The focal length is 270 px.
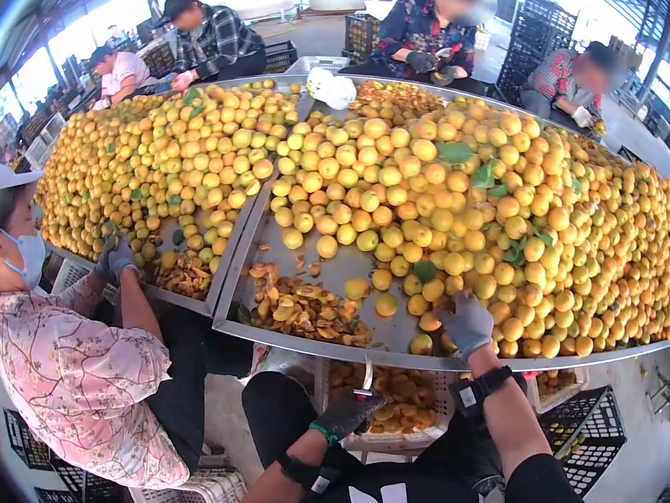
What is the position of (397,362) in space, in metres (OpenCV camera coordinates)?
(0.112, 0.202, 0.449)

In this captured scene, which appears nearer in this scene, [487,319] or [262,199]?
[487,319]

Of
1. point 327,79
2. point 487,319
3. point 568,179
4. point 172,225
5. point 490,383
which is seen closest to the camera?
point 490,383

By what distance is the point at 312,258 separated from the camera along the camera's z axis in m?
0.618

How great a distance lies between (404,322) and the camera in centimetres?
52.7

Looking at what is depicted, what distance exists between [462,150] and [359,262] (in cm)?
35.0

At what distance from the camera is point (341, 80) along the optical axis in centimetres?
82.5

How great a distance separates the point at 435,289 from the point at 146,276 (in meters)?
0.686

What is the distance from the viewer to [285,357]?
0.831m

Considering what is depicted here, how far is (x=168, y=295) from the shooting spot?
504mm

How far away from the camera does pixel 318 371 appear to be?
1.953 ft

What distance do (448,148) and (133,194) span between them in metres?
0.922

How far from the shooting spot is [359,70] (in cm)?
101.8

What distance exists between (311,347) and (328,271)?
18.9cm

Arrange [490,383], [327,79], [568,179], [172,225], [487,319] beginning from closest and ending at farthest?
[490,383] < [487,319] < [568,179] < [172,225] < [327,79]

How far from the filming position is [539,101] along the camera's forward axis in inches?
38.06

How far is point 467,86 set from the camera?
929 mm

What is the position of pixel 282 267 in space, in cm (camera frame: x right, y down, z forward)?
(-12.2, 3.8, 61.8)

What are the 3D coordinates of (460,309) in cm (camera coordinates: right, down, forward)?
(21.5, 10.2, 42.1)

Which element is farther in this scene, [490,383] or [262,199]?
[262,199]

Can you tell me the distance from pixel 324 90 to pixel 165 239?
698mm

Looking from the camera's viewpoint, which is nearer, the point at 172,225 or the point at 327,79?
the point at 172,225

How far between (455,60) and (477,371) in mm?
1209
